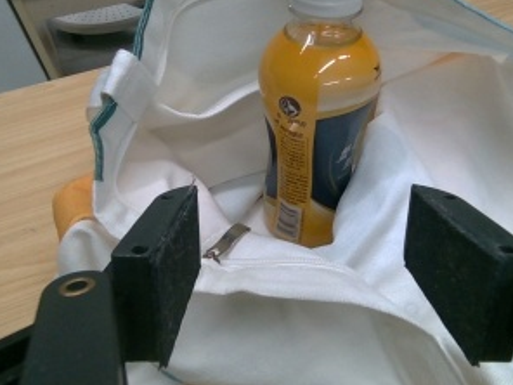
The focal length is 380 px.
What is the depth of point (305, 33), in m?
0.17
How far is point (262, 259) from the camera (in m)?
0.19
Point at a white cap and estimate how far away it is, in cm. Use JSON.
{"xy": [344, 2], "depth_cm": 15.1}
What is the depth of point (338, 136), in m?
0.19
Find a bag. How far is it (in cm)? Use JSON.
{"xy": [312, 325], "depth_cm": 17.9}
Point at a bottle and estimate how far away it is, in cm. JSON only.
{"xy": [321, 63], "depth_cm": 16.5}
